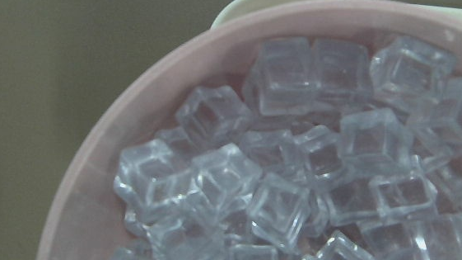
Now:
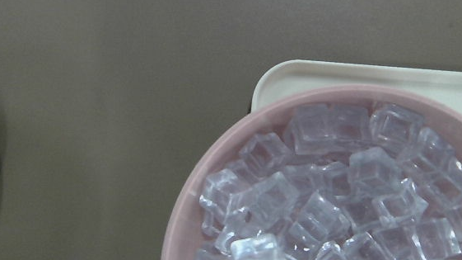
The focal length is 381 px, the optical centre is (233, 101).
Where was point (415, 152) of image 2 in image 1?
[437, 113]
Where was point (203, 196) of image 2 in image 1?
[119, 179]
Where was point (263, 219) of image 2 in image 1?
[207, 212]
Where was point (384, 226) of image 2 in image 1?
[384, 220]
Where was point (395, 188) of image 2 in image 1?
[403, 167]
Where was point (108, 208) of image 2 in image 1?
[8, 191]
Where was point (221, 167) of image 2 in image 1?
[150, 137]
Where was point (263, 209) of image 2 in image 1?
[207, 197]
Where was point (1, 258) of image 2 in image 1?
out of view
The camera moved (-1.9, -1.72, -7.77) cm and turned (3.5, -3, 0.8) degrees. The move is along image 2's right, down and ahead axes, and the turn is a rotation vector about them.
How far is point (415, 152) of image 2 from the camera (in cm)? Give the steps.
Same point in image 1: (437, 113)
Lens distortion: small
Corrected for the turn = (437, 113) rotated by (-3.5, 3, -0.8) degrees = (465, 134)
Shift in x = 465 - 415 = 50 px
Pixels from centre = 465 - 233 = 232 px
Depth = (focal length * move right - pixels from centre * move ahead) / shift = (381 * (-1.9) - 232 * (-7.77)) / 50 = (-723.9 - (-1802.64)) / 50 = 1078.74 / 50 = 21.6 cm
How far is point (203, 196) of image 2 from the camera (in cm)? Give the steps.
Same point in image 1: (119, 179)
Lens distortion: small
Corrected for the turn = (119, 179) rotated by (-3.5, 3, -0.8) degrees = (140, 204)
Shift in x = 140 - 203 = -63 px
Pixels from centre = 140 - 233 = -93 px
Depth = (focal length * move right - pixels from centre * move ahead) / shift = (381 * (-1.9) - (-93) * (-7.77)) / (-63) = (-723.9 - 722.61) / (-63) = -1446.51 / (-63) = 23.0 cm
